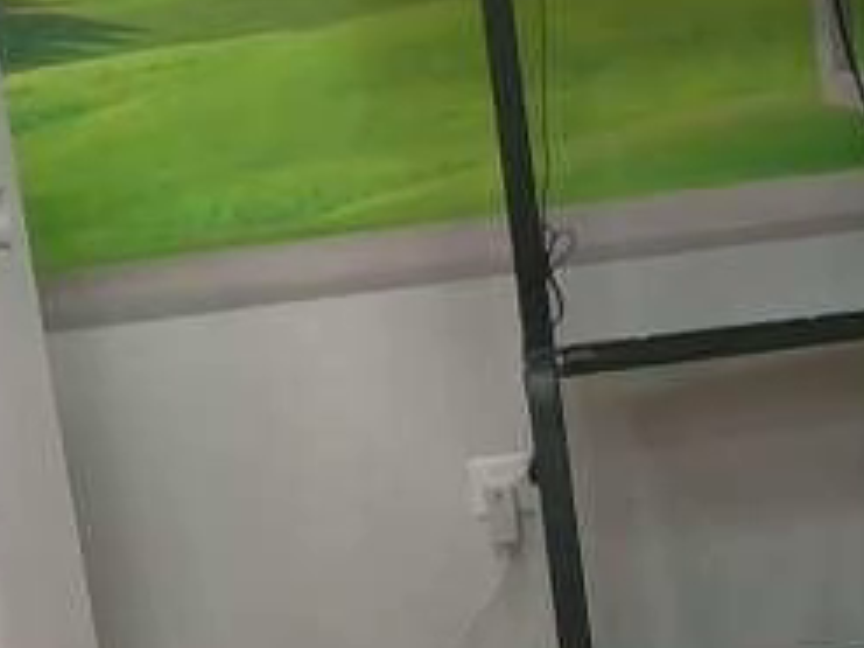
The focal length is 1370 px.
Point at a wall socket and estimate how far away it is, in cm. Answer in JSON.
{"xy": [498, 481], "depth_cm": 198.6}
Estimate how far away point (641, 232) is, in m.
1.947
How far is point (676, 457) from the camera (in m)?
1.991
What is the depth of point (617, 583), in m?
2.019
